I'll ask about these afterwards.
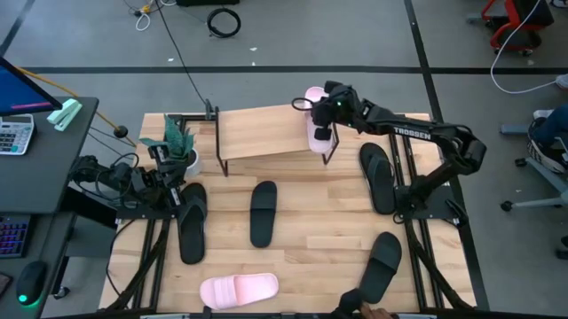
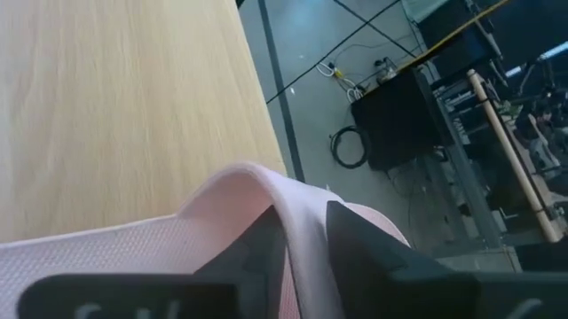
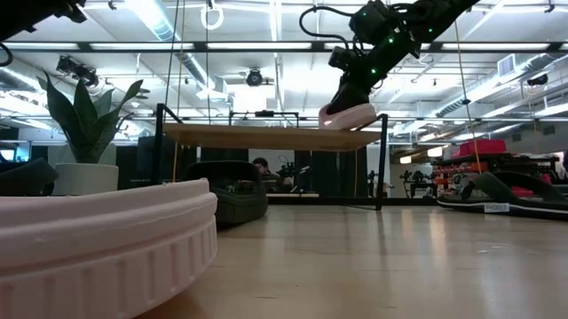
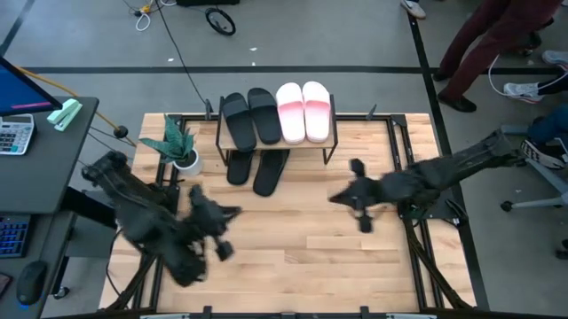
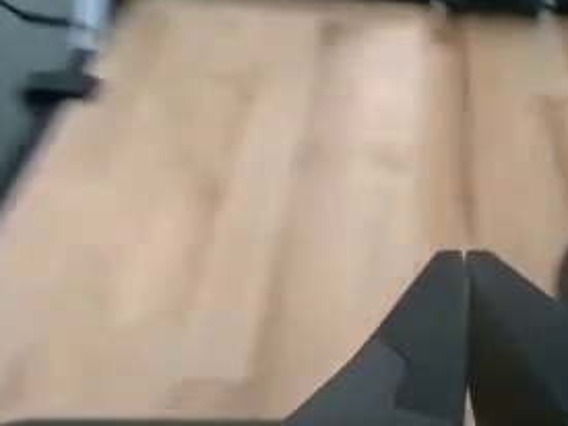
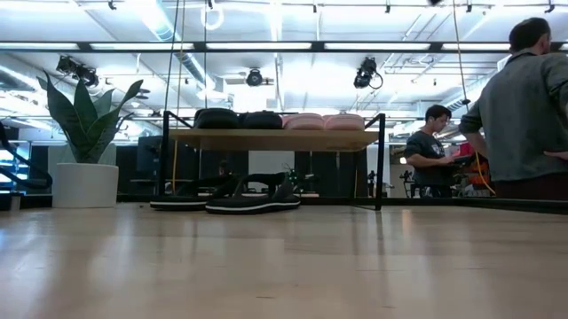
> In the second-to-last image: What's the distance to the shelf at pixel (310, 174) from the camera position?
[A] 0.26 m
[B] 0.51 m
B
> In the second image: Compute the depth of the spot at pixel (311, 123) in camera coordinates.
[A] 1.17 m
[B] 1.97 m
B
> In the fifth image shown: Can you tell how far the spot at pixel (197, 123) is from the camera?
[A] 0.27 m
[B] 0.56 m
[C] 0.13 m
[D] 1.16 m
B
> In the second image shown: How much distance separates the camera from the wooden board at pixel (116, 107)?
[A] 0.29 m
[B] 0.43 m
A
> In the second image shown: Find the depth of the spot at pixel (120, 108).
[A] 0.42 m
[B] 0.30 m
B
